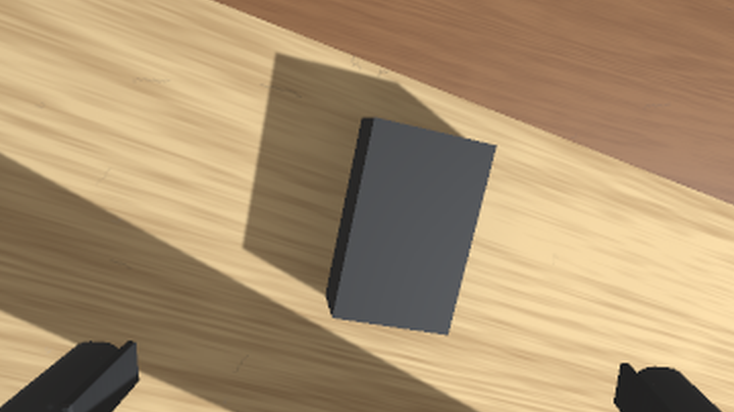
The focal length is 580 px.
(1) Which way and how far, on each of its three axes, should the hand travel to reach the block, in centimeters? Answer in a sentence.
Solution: The three-part move needed to put the fingertips on the block is 0.9 centimetres right, 1.2 centimetres up and 9.3 centimetres forward.
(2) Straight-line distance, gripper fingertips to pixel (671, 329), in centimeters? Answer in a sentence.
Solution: The Euclidean distance from the gripper fingertips to pixel (671, 329) is 20.6 centimetres.
